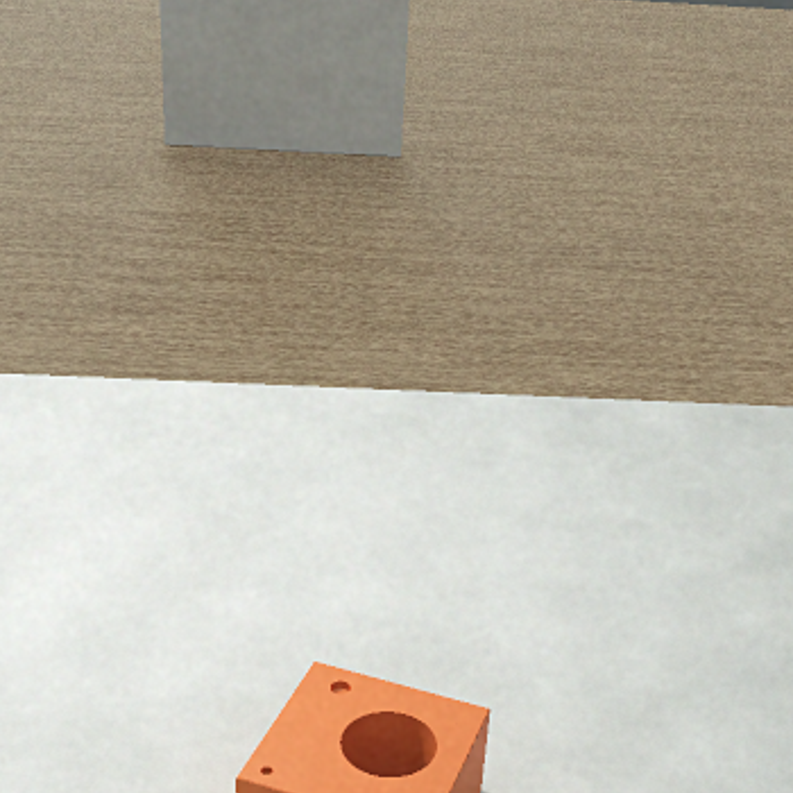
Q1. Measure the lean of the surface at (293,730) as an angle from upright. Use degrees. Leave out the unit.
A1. 90

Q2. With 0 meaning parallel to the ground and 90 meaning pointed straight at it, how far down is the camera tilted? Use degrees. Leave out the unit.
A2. 28

